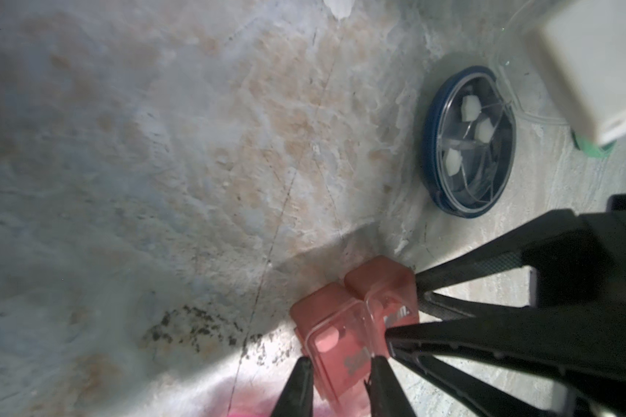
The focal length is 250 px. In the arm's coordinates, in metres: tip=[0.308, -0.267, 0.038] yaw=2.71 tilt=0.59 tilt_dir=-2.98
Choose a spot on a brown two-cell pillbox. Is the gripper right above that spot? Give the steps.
Brown two-cell pillbox: at (336, 355)
Spot straight below the gripper: (330, 347)
Gap right in the image: about 0.003 m
Gap up in the image: about -0.004 m
Image right, in the arm's axes = (cos(yaw), sin(yaw)) = (cos(2.71), sin(2.71)) = (-0.908, 0.418)
Image up, in the arm's axes = (-sin(yaw), cos(yaw)) = (-0.418, -0.908)
Move = gap right * image right + gap up * image up = 0.003 * (-0.908, 0.418) + (-0.004) * (-0.418, -0.908) = (-0.001, 0.005) m
Goal = tip + move = (0.308, -0.267) + (-0.001, 0.005) = (0.307, -0.262) m
Distance to move = sqrt((-0.001)^2 + 0.005^2) = 0.005 m
Lined up (within 0.02 m)? 0.005 < 0.02, so yes
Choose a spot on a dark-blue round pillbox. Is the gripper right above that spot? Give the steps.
Dark-blue round pillbox: at (469, 142)
Spot straight below the gripper: (330, 347)
Gap right in the image: about 0.093 m
Gap up in the image: about 0.086 m
Image right, in the arm's axes = (cos(yaw), sin(yaw)) = (cos(2.71), sin(2.71)) = (-0.908, 0.418)
Image up, in the arm's axes = (-sin(yaw), cos(yaw)) = (-0.418, -0.908)
Move = gap right * image right + gap up * image up = 0.093 * (-0.908, 0.418) + 0.086 * (-0.418, -0.908) = (-0.120, -0.039) m
Goal = tip + move = (0.308, -0.267) + (-0.120, -0.039) = (0.188, -0.306) m
Distance to move = sqrt((-0.120)^2 + (-0.039)^2) = 0.126 m
Lined up (within 0.02 m)? 0.126 >= 0.02, so no
